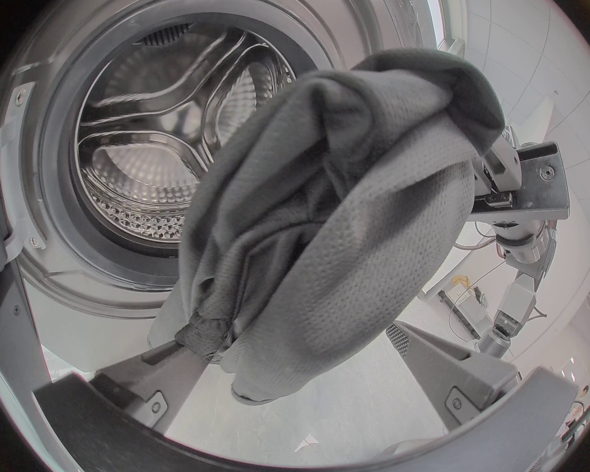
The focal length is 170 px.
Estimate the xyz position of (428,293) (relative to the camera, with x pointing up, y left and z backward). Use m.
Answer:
(-0.590, -1.367, -1.400)

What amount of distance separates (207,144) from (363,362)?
3.132ft

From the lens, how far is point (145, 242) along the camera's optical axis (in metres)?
0.199

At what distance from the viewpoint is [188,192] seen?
421mm

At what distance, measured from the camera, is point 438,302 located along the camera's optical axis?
5.364ft

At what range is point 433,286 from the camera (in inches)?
53.28

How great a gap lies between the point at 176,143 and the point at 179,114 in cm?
6.6

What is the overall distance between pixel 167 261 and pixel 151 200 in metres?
0.241

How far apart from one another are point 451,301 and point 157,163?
2934 mm

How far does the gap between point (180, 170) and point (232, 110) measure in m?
0.195

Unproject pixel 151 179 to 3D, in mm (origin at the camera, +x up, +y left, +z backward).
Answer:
(134, 340, -319)

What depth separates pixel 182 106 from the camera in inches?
9.95

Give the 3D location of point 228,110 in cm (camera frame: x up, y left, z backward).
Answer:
(29.5, 15.7, -32.9)

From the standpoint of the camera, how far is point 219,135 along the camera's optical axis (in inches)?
14.28

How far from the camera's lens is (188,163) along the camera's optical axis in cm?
36.8

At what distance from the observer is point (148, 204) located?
1.114 feet

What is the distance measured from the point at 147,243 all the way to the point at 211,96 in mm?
316

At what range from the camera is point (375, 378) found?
54.7 centimetres
